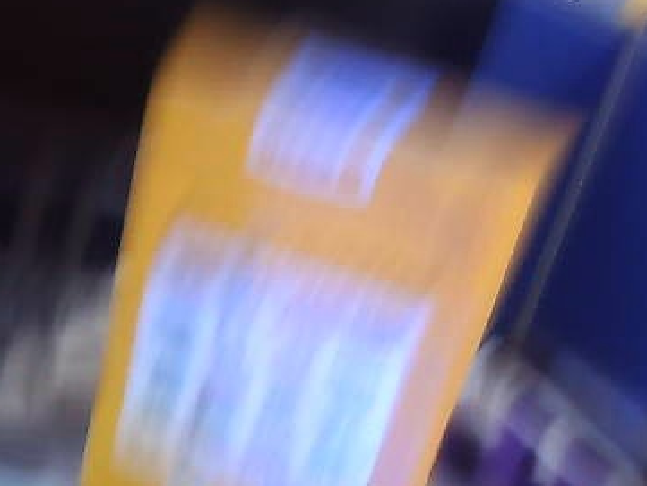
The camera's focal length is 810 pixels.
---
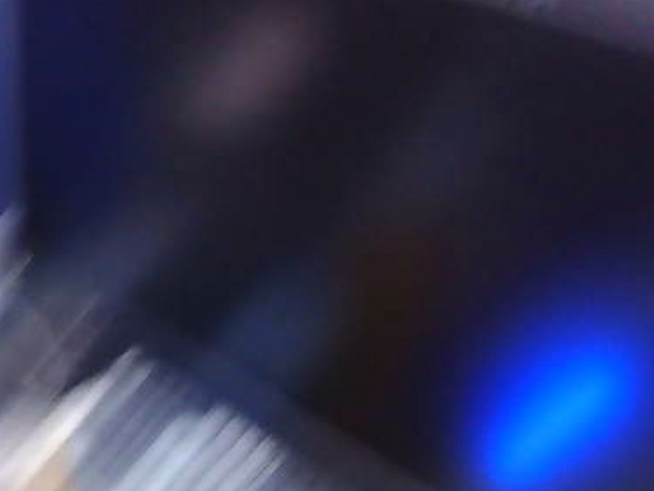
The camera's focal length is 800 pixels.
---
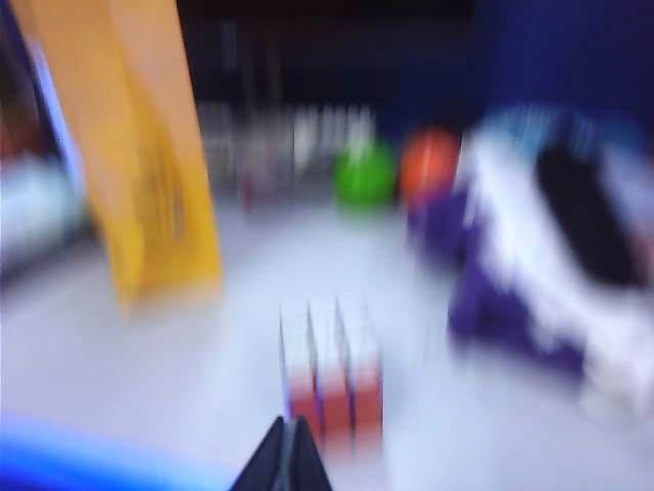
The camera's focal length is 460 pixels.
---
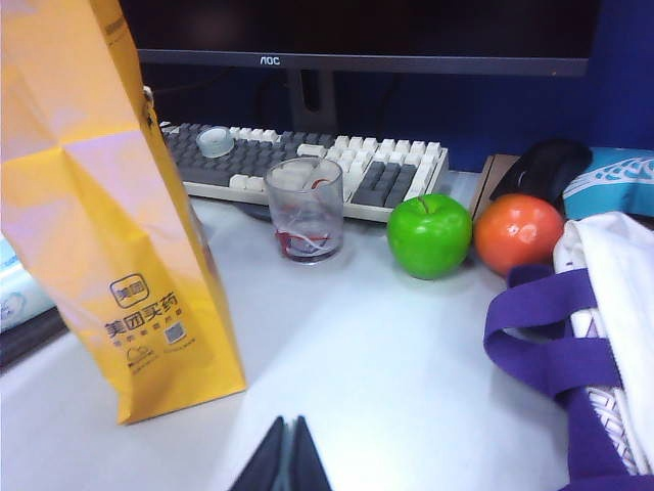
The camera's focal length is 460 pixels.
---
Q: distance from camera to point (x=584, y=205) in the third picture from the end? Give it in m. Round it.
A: 0.43 metres
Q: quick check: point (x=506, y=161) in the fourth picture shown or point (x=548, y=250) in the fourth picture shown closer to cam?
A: Point (x=548, y=250) in the fourth picture shown
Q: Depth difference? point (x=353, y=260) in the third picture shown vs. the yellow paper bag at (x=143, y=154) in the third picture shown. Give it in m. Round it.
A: 0.11 metres
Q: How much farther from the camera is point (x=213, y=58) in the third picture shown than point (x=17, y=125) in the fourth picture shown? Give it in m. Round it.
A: 0.54 metres
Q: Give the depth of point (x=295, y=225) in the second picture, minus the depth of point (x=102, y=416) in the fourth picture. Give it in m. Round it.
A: 0.17 metres
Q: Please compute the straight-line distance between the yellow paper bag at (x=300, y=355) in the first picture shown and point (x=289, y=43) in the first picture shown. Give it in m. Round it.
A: 0.35 metres
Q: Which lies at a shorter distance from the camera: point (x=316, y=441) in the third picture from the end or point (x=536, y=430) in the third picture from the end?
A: Point (x=536, y=430) in the third picture from the end
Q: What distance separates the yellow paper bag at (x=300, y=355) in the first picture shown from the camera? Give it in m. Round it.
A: 0.33 metres
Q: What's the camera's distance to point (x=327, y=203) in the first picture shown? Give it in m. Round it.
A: 0.32 metres
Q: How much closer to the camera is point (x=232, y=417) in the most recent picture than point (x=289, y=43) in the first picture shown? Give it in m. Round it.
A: 0.28 metres
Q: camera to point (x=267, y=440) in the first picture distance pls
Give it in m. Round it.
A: 0.34 metres
